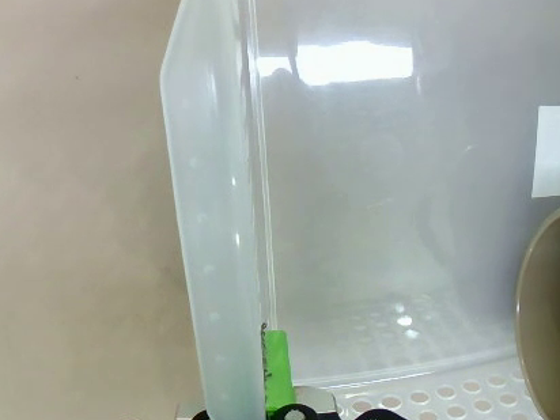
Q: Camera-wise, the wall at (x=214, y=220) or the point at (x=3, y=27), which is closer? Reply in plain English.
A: It looks like the wall at (x=214, y=220) is nearer.
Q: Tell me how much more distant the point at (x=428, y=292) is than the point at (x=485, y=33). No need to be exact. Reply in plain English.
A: The point at (x=428, y=292) is farther by 0.04 m.
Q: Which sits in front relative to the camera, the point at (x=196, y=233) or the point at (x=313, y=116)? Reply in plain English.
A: Going with the point at (x=196, y=233).
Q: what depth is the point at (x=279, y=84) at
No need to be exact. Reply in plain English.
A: 0.17 m or so.
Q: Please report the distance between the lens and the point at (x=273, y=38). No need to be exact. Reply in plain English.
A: The camera is 0.16 m from the point at (x=273, y=38).
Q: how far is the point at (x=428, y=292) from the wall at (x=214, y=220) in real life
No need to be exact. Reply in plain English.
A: About 0.14 m, straight-line.
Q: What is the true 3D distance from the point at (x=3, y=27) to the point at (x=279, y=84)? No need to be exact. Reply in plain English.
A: Roughly 0.10 m in a straight line.
